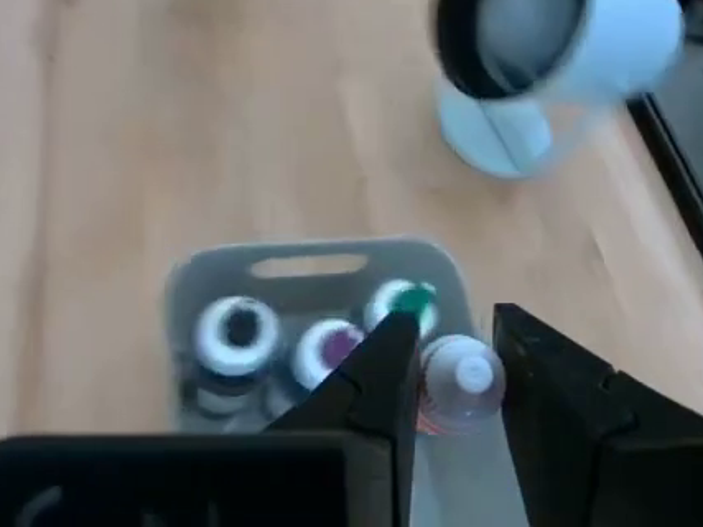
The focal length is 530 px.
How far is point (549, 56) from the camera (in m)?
0.320
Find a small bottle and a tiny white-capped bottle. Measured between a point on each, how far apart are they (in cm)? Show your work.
Small bottle: pixel (461, 381), depth ≈ 9.1 cm
Tiny white-capped bottle: pixel (404, 295), depth ≈ 24.6 cm
Difference in the image plane ≈ 1.1 cm
Depth difference = 24.6 - 9.1 = 15.5 cm
Total distance = √(difference in the image plane² + depth difference²) = √(1.1² + 15.5²) = 15.5 cm
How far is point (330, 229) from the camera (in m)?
0.350
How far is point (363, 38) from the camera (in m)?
0.448
